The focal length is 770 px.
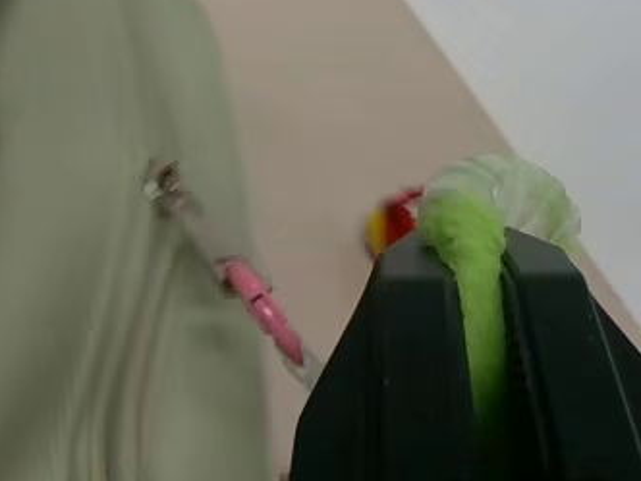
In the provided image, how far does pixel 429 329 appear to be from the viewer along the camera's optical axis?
0.069m

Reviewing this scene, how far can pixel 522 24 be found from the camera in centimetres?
69.3

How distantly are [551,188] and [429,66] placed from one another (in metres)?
0.668

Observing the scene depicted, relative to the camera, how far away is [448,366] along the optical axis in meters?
0.066

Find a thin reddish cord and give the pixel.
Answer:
(261, 308)

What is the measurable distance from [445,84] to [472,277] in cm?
69.2

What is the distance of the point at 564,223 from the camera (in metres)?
0.106

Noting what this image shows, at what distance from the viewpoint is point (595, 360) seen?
0.220 ft

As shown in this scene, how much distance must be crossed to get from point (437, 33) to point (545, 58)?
12.5 centimetres

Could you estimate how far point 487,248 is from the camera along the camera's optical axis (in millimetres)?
82

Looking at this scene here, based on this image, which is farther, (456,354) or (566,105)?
(566,105)

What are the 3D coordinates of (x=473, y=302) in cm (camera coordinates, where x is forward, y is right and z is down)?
(7.6, 1.5, 0.6)

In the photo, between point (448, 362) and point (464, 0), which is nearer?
point (448, 362)

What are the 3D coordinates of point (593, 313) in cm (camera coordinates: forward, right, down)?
(7.1, 2.6, 0.7)

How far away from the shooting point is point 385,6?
2.526 feet

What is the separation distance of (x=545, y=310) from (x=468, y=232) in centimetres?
1.5

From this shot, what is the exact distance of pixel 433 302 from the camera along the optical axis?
0.238 ft

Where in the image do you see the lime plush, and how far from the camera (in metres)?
[475, 246], 0.082 metres
